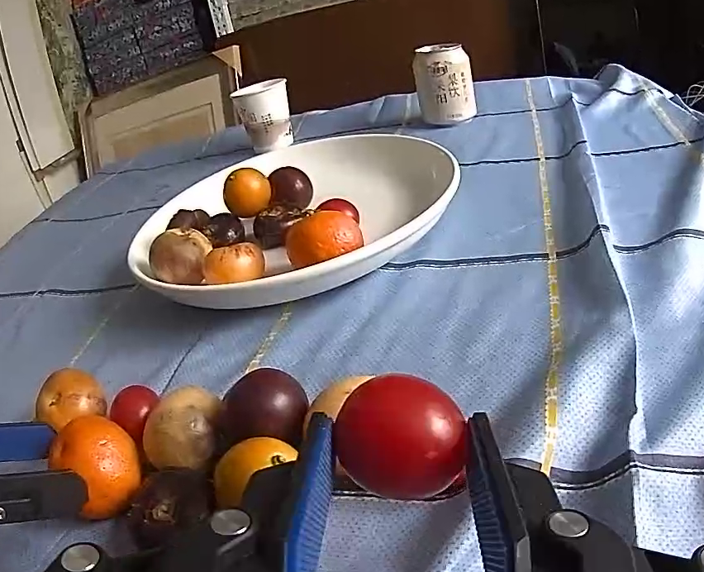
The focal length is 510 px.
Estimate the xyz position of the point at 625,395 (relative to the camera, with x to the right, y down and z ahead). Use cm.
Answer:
(11.2, 4.5, 18.5)

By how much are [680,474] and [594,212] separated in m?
0.192

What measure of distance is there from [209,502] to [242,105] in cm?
52.5

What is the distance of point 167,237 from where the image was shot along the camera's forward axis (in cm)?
33.0

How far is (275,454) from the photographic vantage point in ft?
0.582

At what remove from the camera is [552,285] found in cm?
27.0

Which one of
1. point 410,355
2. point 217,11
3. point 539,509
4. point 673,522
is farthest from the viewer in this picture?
point 217,11

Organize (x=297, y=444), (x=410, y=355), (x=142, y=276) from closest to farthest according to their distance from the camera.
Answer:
(x=297, y=444) < (x=410, y=355) < (x=142, y=276)

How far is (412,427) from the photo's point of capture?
0.112m

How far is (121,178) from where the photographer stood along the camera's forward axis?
72.2 cm

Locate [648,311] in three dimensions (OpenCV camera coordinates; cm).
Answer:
(15.1, 1.2, 22.9)

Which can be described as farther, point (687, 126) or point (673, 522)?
point (687, 126)

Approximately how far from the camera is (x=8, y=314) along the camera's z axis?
42.9 cm

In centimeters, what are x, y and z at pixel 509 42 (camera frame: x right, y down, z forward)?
(40.5, -65.3, 120.0)

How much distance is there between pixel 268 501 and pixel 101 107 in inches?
71.30

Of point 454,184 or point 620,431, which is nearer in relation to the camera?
point 620,431

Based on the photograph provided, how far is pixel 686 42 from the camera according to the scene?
97.6cm

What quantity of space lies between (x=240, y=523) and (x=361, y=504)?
0.116 metres

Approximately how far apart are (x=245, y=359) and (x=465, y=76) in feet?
1.360

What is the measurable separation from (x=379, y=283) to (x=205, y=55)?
4.661 feet

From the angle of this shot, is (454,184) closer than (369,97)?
Yes

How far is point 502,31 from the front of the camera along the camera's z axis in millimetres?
1193

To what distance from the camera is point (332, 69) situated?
1364mm
